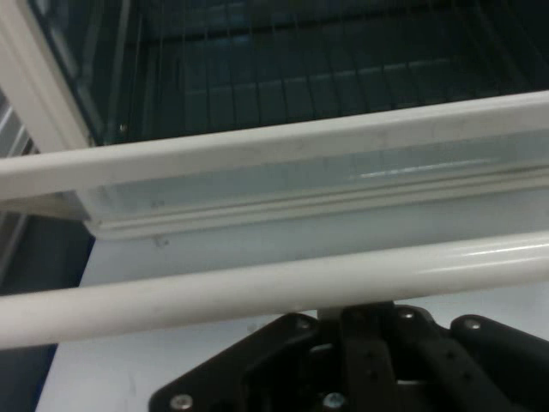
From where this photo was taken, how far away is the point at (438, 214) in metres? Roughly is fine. 0.45 m.
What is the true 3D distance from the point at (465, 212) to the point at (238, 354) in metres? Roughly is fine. ~0.37 m
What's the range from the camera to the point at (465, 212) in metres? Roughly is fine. 0.45 m or so.
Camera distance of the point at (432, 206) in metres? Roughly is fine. 0.45 m, roughly.
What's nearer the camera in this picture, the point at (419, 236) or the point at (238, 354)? The point at (238, 354) is in front.
